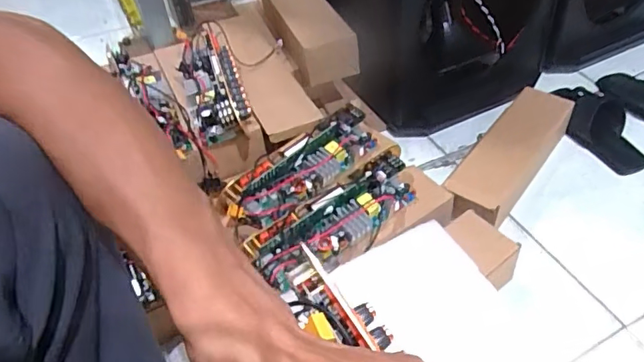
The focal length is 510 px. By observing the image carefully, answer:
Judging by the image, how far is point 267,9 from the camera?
988mm

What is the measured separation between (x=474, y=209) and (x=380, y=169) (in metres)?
0.152

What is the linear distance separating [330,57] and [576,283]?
0.508m

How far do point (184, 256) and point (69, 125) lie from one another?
91mm

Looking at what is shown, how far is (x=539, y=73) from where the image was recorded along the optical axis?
98.8 cm

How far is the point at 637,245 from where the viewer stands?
72.8 cm

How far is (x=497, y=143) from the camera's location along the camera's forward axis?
80.9cm

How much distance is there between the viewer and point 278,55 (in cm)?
93.1

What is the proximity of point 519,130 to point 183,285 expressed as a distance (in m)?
0.712

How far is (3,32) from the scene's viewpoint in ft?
0.959

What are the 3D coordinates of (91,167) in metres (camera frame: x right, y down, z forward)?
(-0.111, -0.007, 0.259)

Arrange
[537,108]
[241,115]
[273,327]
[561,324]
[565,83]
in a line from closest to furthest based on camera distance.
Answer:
[273,327]
[561,324]
[241,115]
[537,108]
[565,83]

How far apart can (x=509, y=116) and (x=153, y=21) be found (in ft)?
3.247

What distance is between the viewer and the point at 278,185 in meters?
0.745

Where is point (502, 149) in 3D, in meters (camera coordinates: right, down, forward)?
(0.288, -0.051, 0.796)

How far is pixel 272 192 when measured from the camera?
742mm

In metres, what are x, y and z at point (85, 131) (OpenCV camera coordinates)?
(-0.116, -0.025, 0.267)

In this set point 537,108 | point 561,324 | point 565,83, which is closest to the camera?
point 561,324

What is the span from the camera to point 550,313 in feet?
2.120

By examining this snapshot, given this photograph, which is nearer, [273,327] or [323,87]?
[273,327]

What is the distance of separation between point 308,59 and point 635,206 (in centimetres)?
58.1

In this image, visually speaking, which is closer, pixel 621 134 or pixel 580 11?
pixel 621 134

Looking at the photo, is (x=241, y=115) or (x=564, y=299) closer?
(x=564, y=299)
